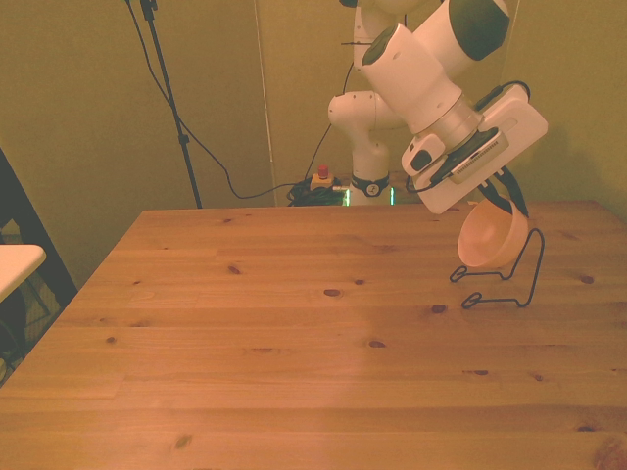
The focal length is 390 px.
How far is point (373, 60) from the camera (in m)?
0.519
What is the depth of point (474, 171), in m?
0.575
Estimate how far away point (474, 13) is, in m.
0.506
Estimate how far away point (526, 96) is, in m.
0.537
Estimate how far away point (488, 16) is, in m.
0.506
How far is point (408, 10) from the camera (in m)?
0.713
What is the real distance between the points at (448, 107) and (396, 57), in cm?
9.5
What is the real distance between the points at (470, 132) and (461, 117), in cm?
2.5
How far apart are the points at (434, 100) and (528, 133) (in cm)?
14.6
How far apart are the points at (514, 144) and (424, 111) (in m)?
0.142
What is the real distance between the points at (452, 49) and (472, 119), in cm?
10.5
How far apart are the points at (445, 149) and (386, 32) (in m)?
0.176
